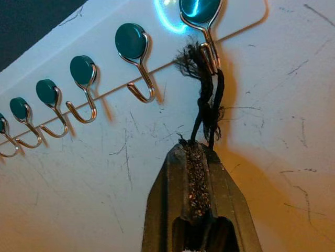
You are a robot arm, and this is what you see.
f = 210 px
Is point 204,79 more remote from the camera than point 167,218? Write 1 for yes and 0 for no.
1

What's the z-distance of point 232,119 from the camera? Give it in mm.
113 millimeters

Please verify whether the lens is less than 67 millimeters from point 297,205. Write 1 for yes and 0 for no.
0

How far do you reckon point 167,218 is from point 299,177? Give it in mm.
82 millimeters

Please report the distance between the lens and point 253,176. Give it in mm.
120 millimeters

